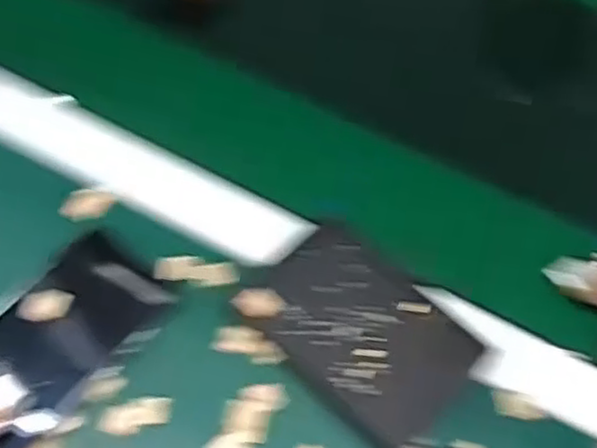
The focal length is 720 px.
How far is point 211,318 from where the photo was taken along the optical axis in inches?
17.59

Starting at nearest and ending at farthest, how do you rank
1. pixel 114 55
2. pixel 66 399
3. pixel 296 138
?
pixel 66 399, pixel 114 55, pixel 296 138

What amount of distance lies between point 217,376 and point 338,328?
79 mm

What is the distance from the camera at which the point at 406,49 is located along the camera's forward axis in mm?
871

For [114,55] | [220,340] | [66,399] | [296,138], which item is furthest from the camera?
[296,138]

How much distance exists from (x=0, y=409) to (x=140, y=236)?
14.0 cm

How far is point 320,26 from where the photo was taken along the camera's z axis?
0.838 m

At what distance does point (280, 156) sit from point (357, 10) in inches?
7.24

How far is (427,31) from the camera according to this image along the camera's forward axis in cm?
86.6

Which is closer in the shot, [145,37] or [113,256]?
[113,256]

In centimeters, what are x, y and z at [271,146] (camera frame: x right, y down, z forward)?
(-3.2, -8.7, 82.7)

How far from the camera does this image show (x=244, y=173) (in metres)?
0.824

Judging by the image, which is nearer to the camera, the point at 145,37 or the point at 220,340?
the point at 220,340

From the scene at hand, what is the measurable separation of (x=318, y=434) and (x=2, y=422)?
181 millimetres

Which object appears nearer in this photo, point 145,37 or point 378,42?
point 145,37

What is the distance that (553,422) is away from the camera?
0.431m

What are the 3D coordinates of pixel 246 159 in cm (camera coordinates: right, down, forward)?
(-5.9, -7.2, 82.0)

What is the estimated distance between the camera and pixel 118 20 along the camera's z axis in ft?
2.338

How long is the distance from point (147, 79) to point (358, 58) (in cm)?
25.7

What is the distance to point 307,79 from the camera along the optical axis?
855 mm

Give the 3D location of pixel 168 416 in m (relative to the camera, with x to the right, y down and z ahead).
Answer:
(-0.077, 0.114, 0.415)

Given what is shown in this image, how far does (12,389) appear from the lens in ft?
1.281

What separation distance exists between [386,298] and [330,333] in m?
0.053
